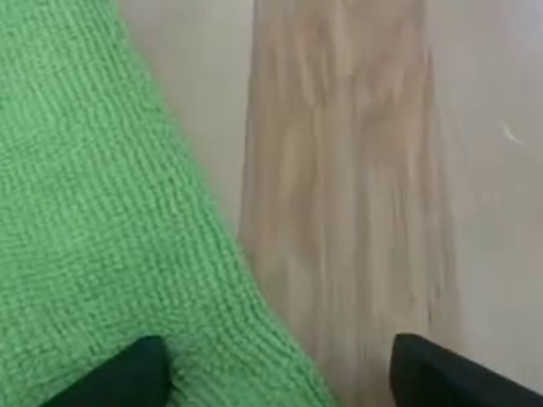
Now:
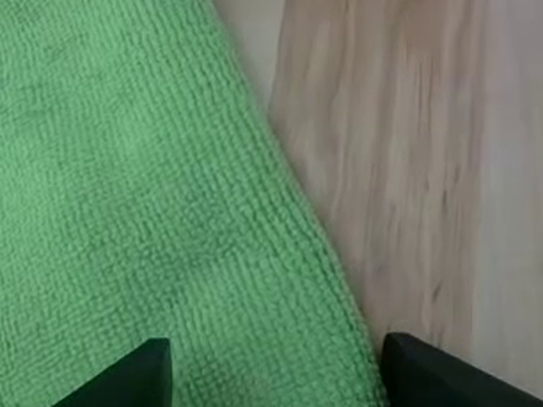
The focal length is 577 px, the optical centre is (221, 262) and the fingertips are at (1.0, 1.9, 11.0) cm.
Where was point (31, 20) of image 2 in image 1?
out of view
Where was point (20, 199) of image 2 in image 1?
out of view
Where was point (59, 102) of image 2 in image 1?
out of view
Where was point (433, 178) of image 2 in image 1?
[417, 291]
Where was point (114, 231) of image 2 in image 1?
[56, 337]
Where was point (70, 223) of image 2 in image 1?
out of view
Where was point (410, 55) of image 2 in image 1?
[380, 172]
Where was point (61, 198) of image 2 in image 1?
out of view
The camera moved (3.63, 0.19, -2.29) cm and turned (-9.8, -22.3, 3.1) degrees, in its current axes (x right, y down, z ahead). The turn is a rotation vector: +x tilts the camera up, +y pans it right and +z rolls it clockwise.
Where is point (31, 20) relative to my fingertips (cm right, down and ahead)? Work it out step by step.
In image 1: out of view, so can't triangulate
Estimated depth ≈ 15.5 cm
Right of the camera = (x - centre x) × depth / focal length = (31 - 221) × 15.5 / 577 = -5.1 cm
Down from the camera = (y - centre y) × depth / focal length = (20 - 262) × 15.5 / 577 = -6.5 cm
Offset = (right, down, depth) - fingertips = (-5.1, -6.5, 15.5) - (1.0, 1.9, 11.0) = (-6.1, -8.4, 4.5) cm
Between the fingers? no
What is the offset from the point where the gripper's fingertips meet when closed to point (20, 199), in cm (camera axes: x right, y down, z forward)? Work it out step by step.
In image 1: out of view, so can't triangulate
Estimated depth ≈ 14.4 cm
Right of the camera = (x - centre x) × depth / focal length = (20 - 221) × 14.4 / 577 = -5.0 cm
Down from the camera = (y - centre y) × depth / focal length = (199 - 262) × 14.4 / 577 = -1.6 cm
Offset = (right, down, depth) - fingertips = (-5.0, -1.6, 14.4) - (1.0, 1.9, 11.0) = (-6.0, -3.5, 3.4) cm
Between the fingers? no
